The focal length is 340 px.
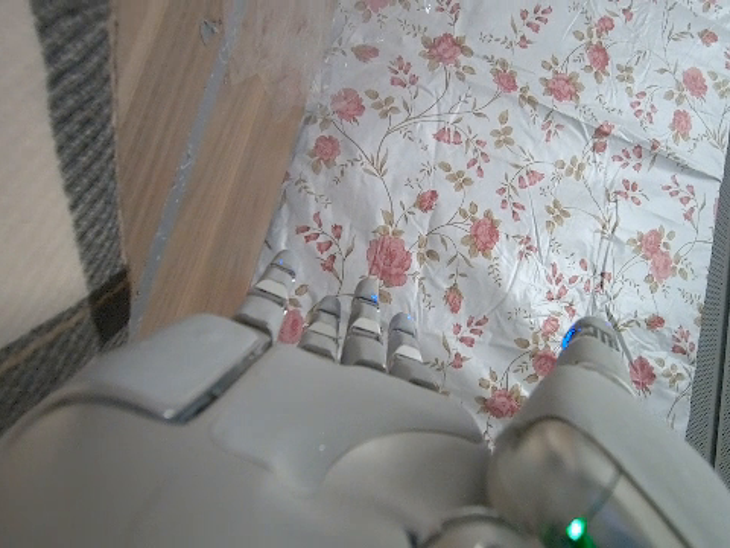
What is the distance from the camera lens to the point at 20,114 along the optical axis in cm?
14.2

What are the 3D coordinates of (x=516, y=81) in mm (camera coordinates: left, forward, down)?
(-296, 638, -345)

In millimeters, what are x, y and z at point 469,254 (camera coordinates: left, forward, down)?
(-188, 588, -31)

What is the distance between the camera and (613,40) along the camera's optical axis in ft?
2.14

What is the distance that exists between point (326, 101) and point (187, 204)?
1.302 ft

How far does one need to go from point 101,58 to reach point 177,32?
0.10 metres

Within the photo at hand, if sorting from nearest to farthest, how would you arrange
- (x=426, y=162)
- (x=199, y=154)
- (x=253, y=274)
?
(x=199, y=154)
(x=253, y=274)
(x=426, y=162)

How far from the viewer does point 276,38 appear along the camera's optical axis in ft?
1.29

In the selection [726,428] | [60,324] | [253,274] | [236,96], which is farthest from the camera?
[726,428]

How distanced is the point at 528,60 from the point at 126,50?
68.4cm

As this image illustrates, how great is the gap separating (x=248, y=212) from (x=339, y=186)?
0.19 metres

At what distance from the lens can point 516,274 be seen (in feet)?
1.92

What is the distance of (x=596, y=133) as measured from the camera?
640 millimetres

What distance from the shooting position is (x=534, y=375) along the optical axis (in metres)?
0.57

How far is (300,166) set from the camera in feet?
1.98

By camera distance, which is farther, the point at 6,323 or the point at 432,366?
the point at 432,366

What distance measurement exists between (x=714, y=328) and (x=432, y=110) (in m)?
1.33

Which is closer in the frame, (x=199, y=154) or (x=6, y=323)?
(x=6, y=323)

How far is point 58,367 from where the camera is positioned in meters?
0.18

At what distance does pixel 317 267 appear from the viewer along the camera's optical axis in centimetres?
58.7

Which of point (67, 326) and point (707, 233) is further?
point (707, 233)

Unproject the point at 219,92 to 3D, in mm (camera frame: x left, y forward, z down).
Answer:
(122, 312, -143)

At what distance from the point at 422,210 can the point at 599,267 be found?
36.5cm
